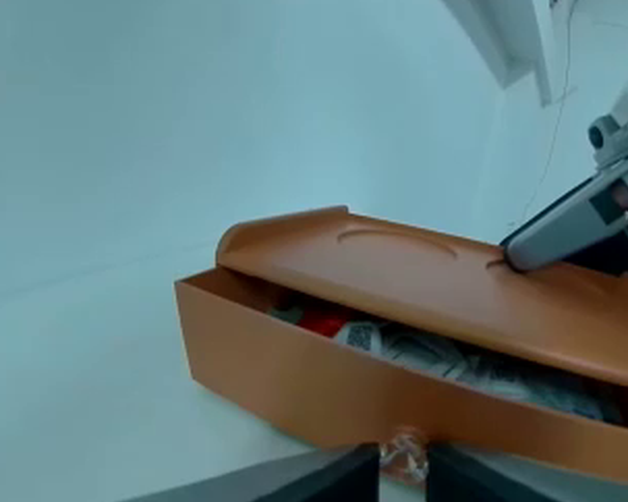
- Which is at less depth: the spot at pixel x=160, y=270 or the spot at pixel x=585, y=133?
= spot at pixel x=160, y=270
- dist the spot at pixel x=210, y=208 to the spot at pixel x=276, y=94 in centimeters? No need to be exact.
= 18
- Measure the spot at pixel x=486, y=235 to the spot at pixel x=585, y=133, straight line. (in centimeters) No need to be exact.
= 100
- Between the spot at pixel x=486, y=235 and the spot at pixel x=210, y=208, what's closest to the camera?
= spot at pixel x=210, y=208
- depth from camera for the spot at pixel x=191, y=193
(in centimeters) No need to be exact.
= 40
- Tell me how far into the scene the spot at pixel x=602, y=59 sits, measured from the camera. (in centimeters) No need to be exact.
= 133
